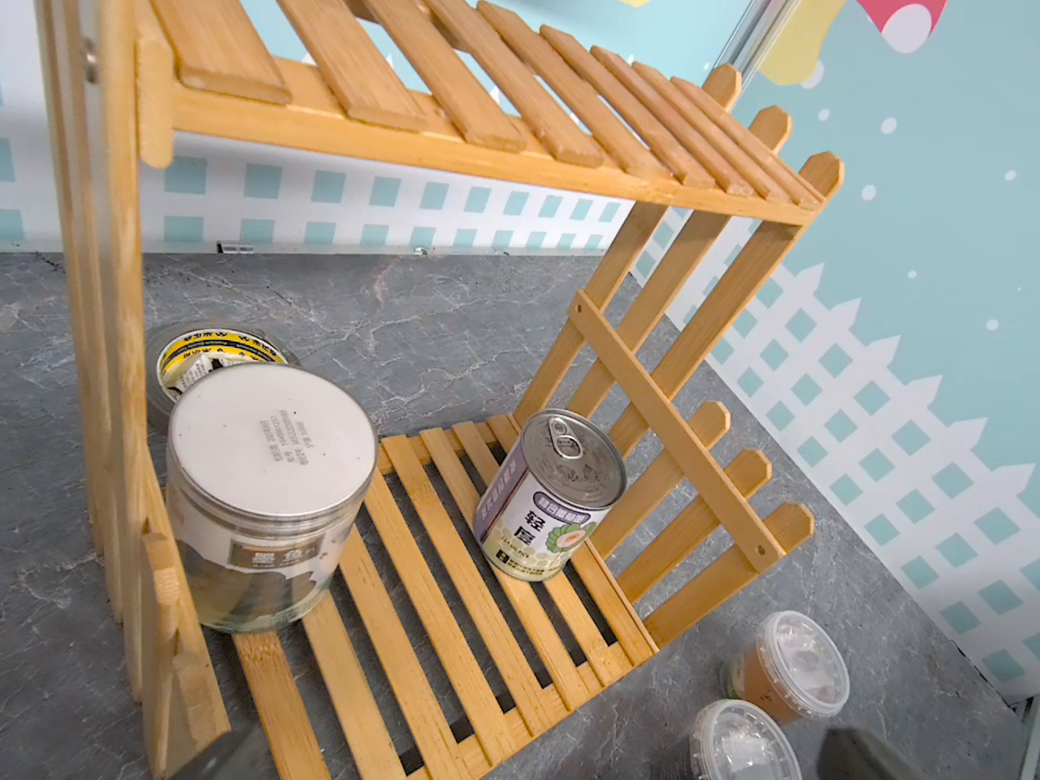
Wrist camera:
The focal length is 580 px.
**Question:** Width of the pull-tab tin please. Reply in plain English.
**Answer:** I'd estimate 6.9 centimetres.

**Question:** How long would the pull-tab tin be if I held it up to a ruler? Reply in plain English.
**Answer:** Estimated 11.0 centimetres.

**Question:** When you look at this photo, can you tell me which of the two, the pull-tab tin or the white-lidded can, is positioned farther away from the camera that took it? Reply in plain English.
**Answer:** The pull-tab tin, by depth.

